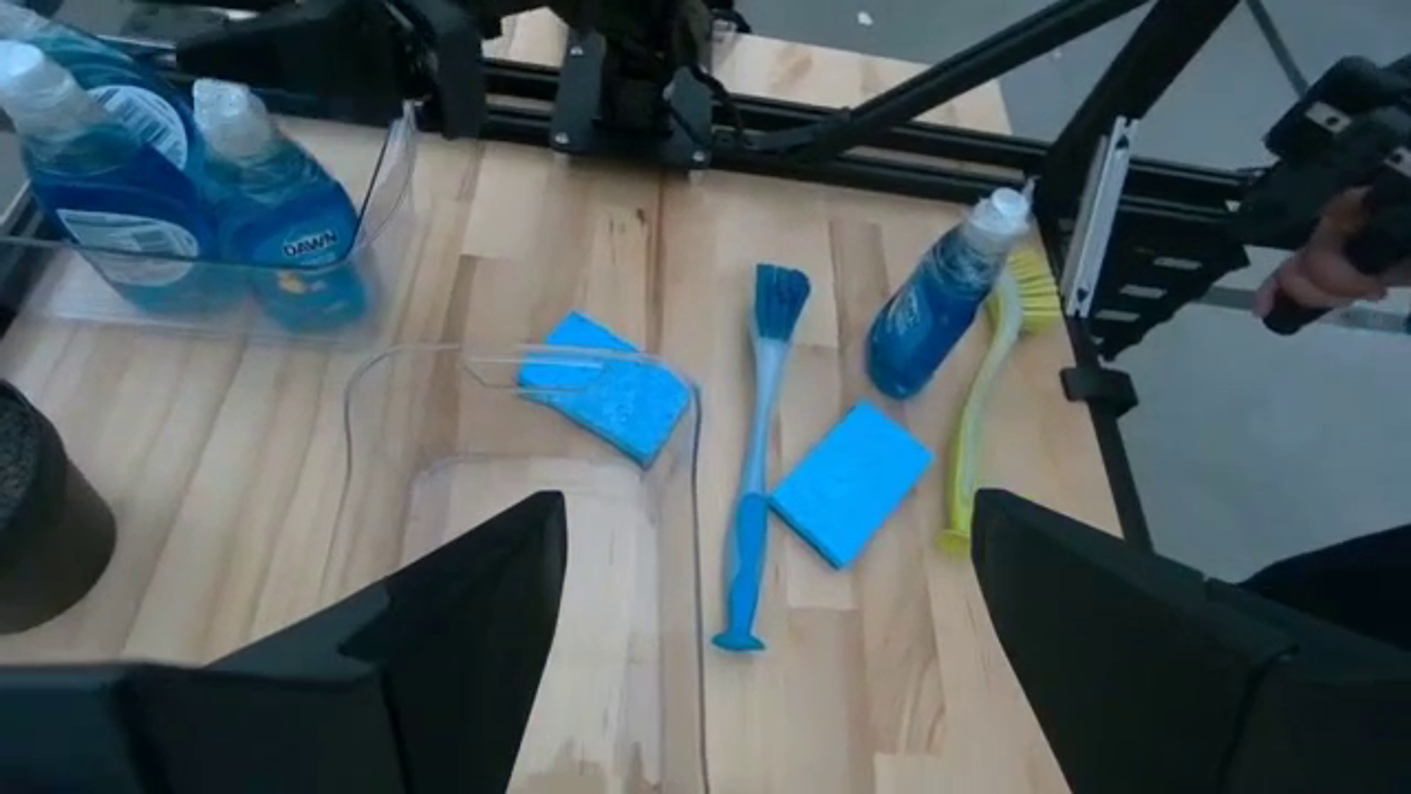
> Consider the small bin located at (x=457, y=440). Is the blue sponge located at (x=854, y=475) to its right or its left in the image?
Right
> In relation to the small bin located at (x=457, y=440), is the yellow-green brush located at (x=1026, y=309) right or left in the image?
Right
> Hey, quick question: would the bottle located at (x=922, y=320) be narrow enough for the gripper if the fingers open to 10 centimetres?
Yes
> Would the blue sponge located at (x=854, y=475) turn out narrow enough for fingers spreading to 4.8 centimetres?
No
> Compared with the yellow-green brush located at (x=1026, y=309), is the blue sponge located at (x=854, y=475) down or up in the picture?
Down
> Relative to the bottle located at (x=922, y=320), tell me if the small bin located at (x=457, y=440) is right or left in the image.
Left
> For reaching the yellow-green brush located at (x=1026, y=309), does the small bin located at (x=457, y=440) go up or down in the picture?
Up
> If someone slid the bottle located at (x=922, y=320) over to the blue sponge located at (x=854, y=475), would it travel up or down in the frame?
Down
